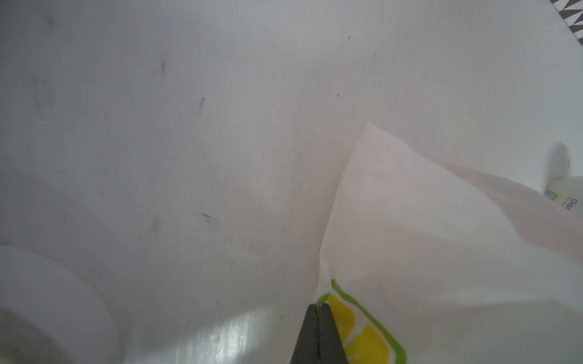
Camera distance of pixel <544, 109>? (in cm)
I'd estimate 26.1 cm.
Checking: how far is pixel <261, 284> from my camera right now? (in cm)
Roughly 10.0 cm from the viewpoint.
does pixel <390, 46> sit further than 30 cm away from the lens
No.
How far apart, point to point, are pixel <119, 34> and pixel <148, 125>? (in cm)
~2.8 cm
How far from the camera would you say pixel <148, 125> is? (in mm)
75 mm or so.
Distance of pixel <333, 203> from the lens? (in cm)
Maybe 11.4 cm.
